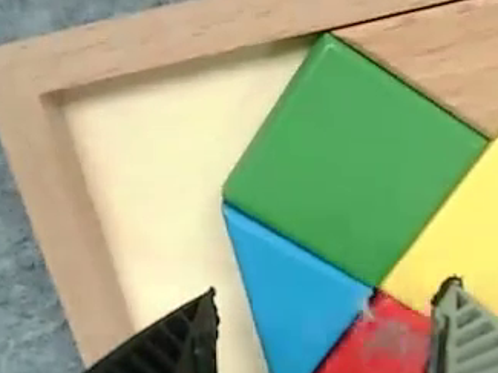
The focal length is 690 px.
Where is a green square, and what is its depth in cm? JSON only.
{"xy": [353, 161], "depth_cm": 12.4}
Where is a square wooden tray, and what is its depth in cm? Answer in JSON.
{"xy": [124, 115], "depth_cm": 13.0}
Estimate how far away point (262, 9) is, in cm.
11.7
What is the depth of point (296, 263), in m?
0.132
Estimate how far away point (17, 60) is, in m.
0.122
